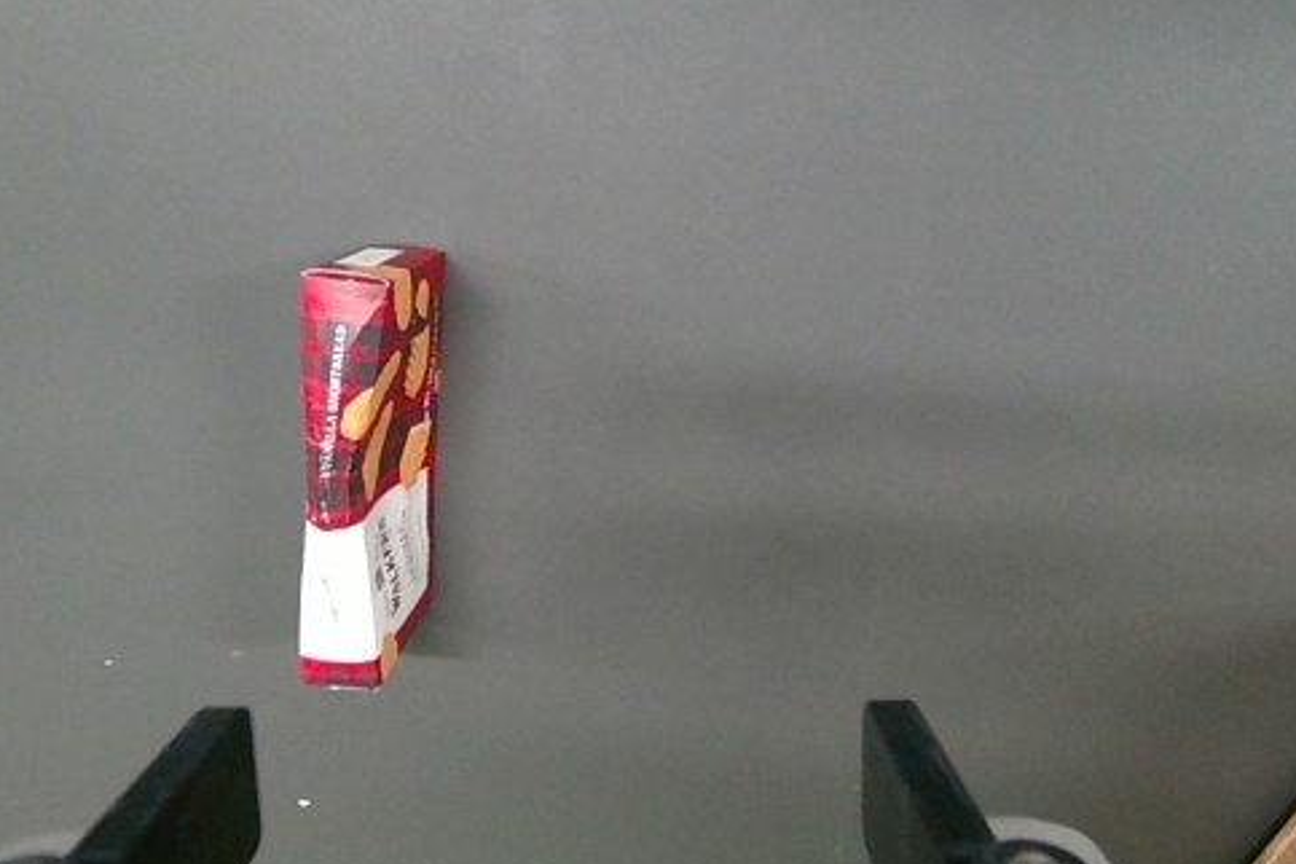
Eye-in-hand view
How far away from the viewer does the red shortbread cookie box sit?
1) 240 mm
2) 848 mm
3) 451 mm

3

